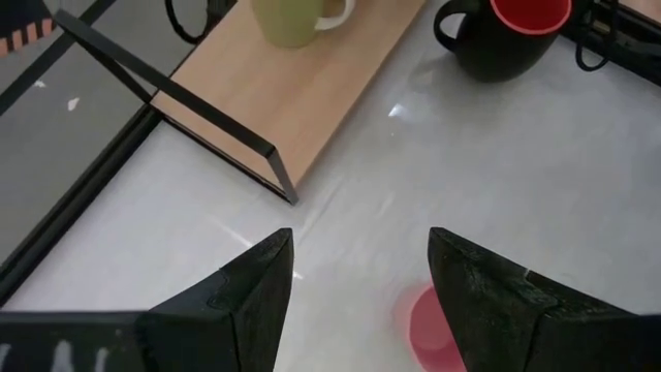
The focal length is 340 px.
Operator: I need the actual distance from the surface at (x=412, y=166) to the surface at (x=94, y=34), not the on-screen one.
Robot: 33.7 cm
Operator: The surface at (x=522, y=113) — depth?
Robot: 43.9 cm
Operator: Which is the far one, the surface at (x=314, y=244) or the surface at (x=94, y=34)?
Robot: the surface at (x=314, y=244)
Operator: Distance of the surface at (x=314, y=244) relative to the surface at (x=451, y=61)?
Robot: 30.8 cm
